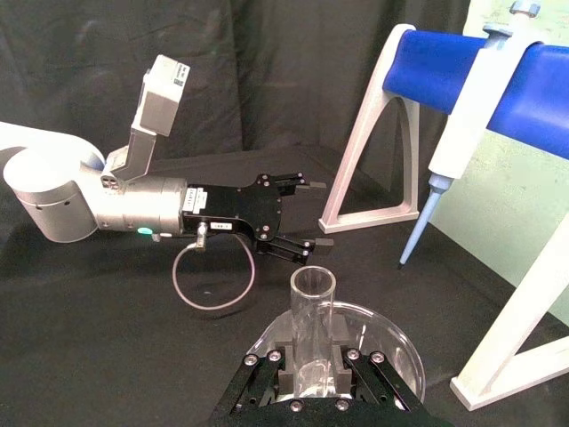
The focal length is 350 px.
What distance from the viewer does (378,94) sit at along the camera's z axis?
17.26 inches

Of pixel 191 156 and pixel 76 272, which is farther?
pixel 191 156

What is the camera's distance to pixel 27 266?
432mm

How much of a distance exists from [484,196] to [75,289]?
0.803 meters

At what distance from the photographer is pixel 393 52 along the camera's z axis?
41.8cm

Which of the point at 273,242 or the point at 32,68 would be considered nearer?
the point at 273,242

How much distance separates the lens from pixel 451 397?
0.310 m

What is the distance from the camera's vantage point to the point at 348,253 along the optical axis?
48.3 cm

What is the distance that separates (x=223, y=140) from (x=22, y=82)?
0.364 m

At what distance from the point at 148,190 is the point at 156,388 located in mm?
177

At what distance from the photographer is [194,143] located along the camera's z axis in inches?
29.30

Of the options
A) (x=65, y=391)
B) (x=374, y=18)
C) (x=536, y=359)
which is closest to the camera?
(x=65, y=391)

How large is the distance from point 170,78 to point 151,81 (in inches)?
0.50

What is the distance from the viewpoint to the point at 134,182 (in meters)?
0.327

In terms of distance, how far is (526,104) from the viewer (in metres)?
0.267

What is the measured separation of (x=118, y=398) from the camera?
297 millimetres

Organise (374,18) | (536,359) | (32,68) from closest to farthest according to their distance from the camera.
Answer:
(536,359) → (32,68) → (374,18)

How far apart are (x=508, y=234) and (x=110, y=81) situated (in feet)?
2.799

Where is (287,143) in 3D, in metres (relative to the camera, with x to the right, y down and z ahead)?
(0.009, -0.166, 0.827)

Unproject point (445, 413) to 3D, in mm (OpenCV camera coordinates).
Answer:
(139, 172, 299)

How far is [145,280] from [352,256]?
26.7 cm

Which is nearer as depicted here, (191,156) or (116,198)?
(116,198)

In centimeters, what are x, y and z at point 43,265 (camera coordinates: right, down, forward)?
(-30.2, 6.4, 43.5)
